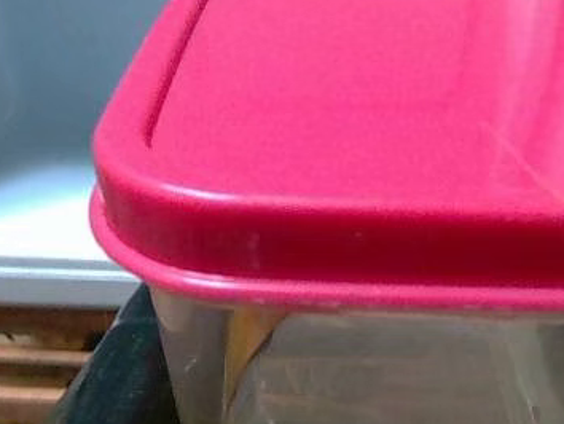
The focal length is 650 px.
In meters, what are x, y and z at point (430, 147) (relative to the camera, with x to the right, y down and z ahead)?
(0.014, -0.006, 0.058)

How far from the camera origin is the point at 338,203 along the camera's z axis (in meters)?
0.05

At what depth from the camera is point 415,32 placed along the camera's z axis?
7.8cm

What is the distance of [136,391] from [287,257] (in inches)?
0.90

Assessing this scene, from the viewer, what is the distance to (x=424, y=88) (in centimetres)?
6.7

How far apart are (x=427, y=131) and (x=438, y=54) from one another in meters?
0.02

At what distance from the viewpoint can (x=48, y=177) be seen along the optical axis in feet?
1.42

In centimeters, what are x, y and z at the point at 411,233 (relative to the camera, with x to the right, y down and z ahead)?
(1.0, 0.2, 5.1)

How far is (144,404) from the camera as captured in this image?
0.205 ft

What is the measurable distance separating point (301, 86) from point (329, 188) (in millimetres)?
18

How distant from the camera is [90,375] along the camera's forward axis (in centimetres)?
6.6

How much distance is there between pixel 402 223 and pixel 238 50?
33 mm

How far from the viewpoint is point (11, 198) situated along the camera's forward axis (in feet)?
1.34

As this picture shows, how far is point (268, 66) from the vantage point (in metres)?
0.07

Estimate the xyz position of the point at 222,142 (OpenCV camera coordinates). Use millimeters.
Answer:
(-5, -6, 59)

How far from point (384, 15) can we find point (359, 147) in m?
0.03

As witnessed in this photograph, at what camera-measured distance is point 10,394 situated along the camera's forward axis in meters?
0.32
